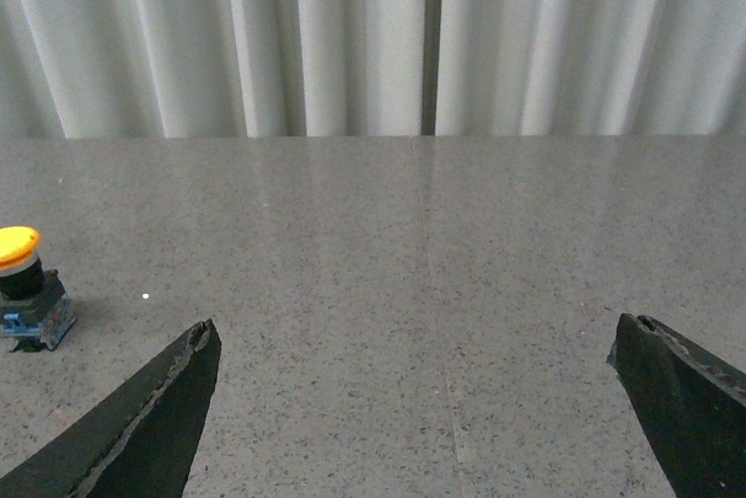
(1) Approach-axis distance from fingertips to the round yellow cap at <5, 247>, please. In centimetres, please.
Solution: The round yellow cap at <5, 247>: 16.6 cm.
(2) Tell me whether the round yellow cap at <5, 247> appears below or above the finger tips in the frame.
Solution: In the frame, the round yellow cap at <5, 247> is above the finger tips.
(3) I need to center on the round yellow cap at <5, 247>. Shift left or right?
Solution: My answer: left.
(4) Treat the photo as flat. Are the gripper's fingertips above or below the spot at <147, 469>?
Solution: In the photo, the gripper's fingertips are above the spot at <147, 469>.
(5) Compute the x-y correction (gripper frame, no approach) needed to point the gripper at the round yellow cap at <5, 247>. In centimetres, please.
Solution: It's 22.1 cm left and 8.7 cm down.
